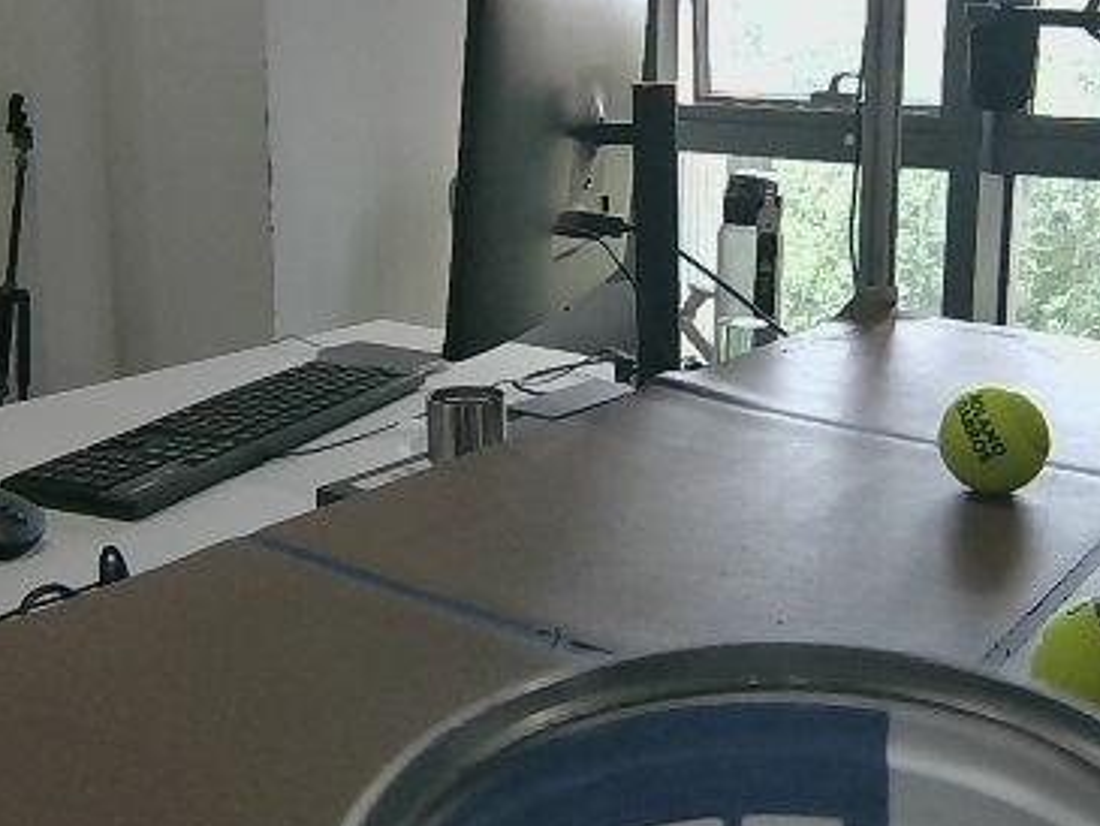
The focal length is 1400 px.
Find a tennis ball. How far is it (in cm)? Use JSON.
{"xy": [993, 435], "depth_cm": 86.4}
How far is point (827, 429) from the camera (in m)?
1.024
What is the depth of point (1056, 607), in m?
0.709
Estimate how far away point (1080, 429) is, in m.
1.033
